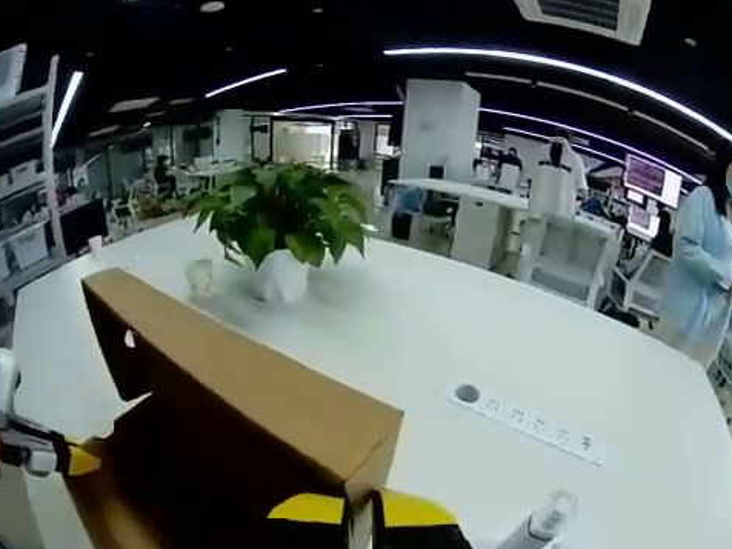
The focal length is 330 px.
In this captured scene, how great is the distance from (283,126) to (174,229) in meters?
5.623

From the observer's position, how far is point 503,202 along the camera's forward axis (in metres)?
2.786

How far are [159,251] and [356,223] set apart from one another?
843 millimetres

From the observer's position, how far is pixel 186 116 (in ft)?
16.932

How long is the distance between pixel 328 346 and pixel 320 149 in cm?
618.0

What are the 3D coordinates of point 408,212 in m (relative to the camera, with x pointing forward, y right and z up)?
(4.141, 0.542, 0.807)

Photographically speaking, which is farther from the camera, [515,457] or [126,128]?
[126,128]

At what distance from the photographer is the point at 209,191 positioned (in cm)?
60.9

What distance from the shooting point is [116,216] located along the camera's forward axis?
378.3 centimetres

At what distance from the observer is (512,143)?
220.13 inches

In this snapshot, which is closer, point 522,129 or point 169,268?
point 169,268

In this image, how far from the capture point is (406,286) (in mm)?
817

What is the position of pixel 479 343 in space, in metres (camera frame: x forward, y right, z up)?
(0.596, 0.222, -0.130)

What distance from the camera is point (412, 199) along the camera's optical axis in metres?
4.150

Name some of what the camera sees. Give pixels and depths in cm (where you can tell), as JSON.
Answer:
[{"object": "bottle", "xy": [532, 528], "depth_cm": 18.1}, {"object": "power strip", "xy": [532, 420], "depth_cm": 40.7}, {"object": "table", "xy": [625, 448], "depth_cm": 33.7}, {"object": "lid", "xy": [240, 417]}]

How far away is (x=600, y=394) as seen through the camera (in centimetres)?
46.0

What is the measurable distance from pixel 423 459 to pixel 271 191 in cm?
51.9

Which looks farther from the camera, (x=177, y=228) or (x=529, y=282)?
(x=529, y=282)
